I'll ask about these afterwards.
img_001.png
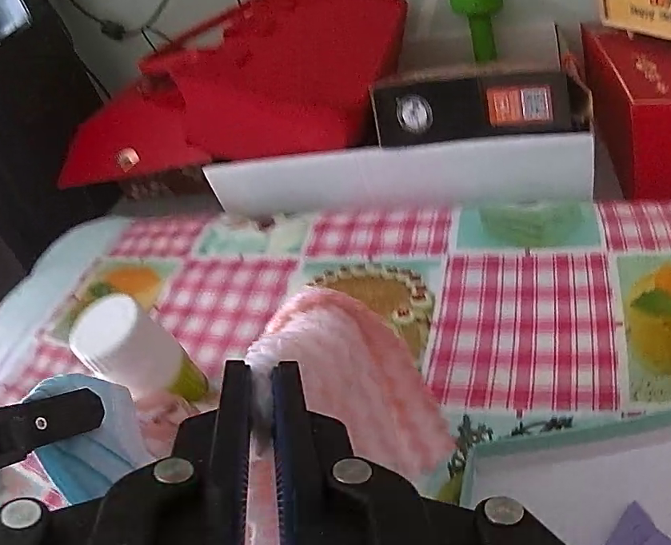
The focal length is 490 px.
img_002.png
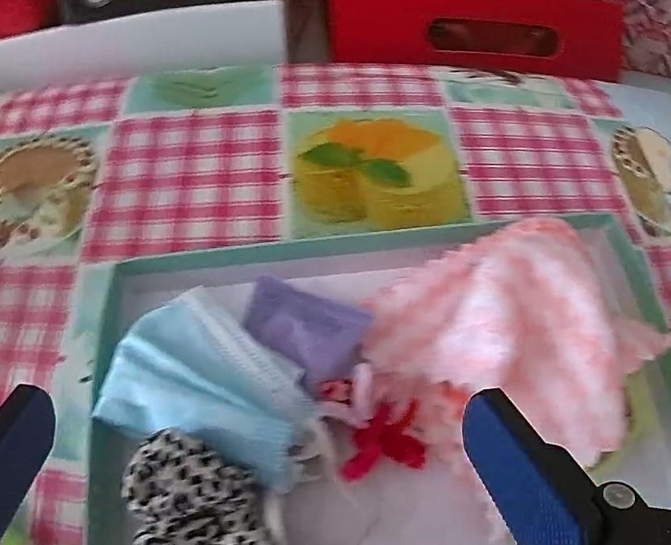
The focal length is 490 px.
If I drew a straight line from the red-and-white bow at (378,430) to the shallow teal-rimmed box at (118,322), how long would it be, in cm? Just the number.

13.8

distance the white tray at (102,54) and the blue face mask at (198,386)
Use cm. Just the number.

34.4

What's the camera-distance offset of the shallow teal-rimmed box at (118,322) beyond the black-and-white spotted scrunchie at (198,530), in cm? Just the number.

5.8

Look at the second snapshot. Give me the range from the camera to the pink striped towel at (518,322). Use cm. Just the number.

20.2

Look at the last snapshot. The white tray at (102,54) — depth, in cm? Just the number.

37.9

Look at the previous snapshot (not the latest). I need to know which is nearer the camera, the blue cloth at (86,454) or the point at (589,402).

blue cloth at (86,454)

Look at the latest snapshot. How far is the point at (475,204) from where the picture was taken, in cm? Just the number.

30.4

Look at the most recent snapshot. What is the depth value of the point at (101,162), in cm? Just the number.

31.1

